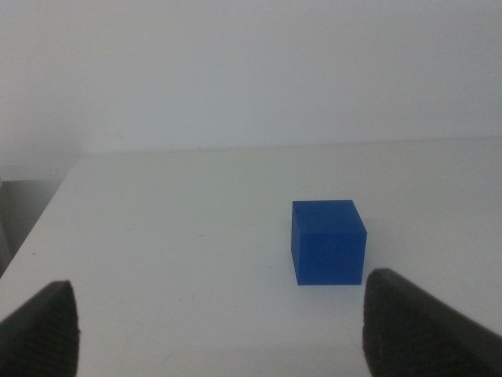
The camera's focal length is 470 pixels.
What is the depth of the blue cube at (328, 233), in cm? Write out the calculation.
Physical size ≈ 6.8 cm
Opposite edges: (328, 201), (328, 284)
Apparent size = 284 - 201 = 83 px
Depth = focal length · physical size / apparent size = 470 · 6.8 / 83 = 38.5 cm
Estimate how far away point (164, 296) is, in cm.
38.7
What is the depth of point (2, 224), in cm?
72.2
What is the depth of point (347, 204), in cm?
39.8
